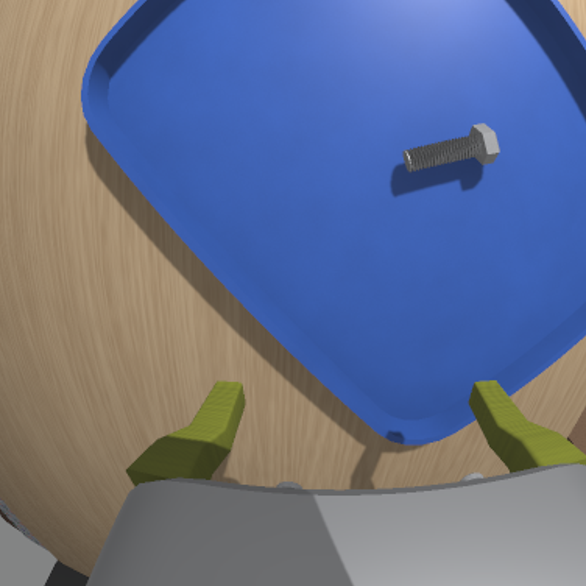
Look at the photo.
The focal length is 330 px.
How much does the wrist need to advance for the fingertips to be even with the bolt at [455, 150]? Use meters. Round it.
0.05 meters

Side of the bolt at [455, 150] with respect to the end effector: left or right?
Right

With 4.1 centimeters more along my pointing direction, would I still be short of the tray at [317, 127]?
Yes

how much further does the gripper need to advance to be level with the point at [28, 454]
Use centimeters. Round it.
7 centimeters

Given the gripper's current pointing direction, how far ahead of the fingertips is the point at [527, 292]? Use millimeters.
62 millimeters

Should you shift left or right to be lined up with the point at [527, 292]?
Right

